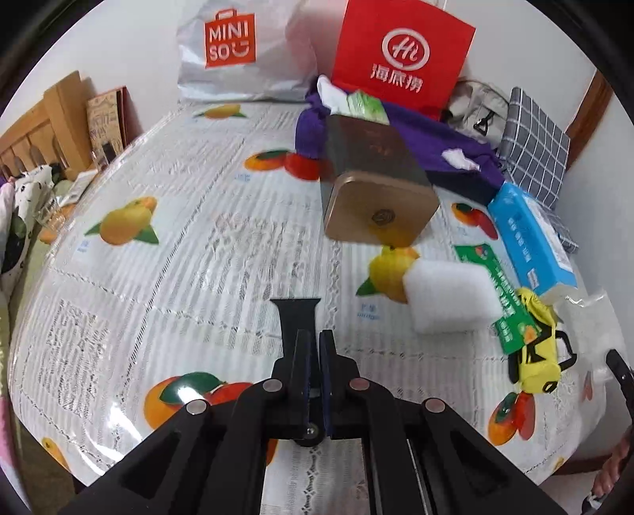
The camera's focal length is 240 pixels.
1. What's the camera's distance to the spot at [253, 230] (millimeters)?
Its depth is about 187 mm.
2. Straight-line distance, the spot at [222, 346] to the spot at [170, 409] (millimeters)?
Close to 53 mm.
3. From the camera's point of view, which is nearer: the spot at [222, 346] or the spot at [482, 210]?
The nearer one is the spot at [222, 346].
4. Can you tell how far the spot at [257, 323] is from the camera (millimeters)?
It's roughly 148 mm from the lens.
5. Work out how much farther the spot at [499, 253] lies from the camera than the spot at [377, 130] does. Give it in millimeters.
Just about 44 mm.
